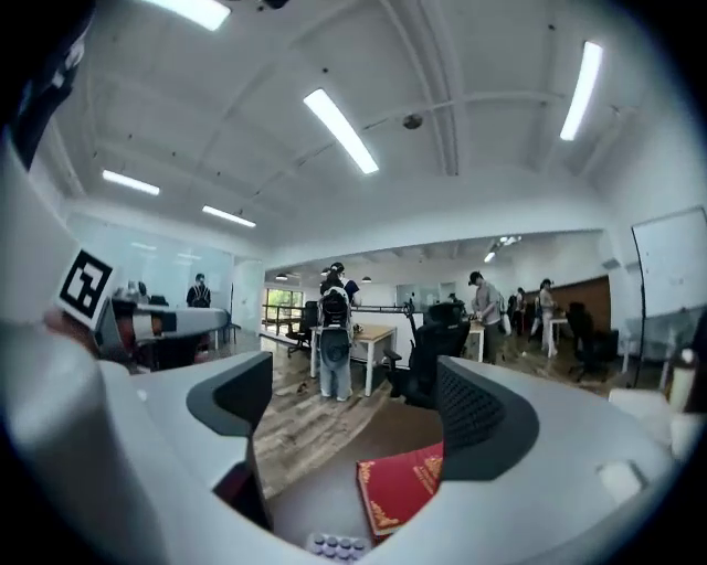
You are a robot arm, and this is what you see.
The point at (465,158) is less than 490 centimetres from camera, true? Yes
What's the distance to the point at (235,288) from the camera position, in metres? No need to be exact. 5.30 metres
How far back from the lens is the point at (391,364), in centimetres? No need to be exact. 130 centimetres
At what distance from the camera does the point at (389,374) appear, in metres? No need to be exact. 1.38 metres
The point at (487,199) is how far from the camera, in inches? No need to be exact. 85 inches
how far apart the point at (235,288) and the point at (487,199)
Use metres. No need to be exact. 7.41 metres
